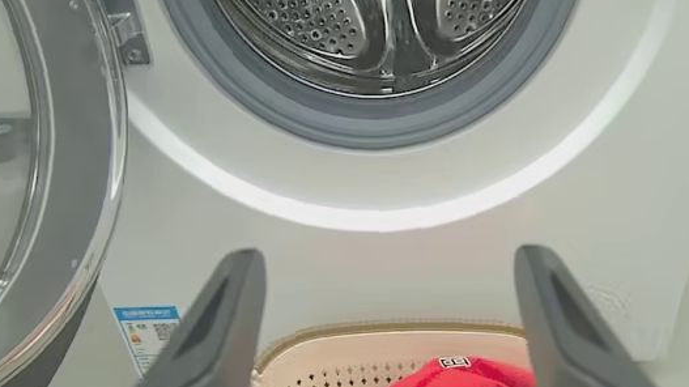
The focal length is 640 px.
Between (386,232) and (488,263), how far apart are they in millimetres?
99

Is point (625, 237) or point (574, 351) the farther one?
point (625, 237)

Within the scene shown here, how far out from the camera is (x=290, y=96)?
0.540 metres

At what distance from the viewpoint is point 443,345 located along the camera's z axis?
1.896 feet

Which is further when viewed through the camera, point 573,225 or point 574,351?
point 573,225

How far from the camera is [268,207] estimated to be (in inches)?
22.63

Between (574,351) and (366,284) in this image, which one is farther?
(366,284)

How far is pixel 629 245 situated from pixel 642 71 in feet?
0.552

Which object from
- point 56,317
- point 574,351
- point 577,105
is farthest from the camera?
point 577,105

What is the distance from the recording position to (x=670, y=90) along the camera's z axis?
483mm

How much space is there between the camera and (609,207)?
0.548m

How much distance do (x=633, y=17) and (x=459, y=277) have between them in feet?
0.892

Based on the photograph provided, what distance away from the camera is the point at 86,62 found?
1.221ft

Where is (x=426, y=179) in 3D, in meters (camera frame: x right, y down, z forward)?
(0.072, -0.010, 0.565)

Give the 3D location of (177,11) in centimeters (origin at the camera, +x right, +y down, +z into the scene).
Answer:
(-12.8, -13.8, 49.6)

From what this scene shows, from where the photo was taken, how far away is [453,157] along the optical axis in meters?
0.552

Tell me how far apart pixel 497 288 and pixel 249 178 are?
0.249 metres

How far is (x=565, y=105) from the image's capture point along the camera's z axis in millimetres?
515

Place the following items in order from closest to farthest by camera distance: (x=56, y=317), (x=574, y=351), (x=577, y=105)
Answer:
(x=574, y=351)
(x=56, y=317)
(x=577, y=105)

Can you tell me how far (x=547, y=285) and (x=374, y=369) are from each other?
0.529m

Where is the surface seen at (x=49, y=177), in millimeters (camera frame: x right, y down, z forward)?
(-178, -9, 401)

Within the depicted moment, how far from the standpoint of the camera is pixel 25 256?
389 mm

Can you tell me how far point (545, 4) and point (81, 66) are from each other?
32.1 centimetres
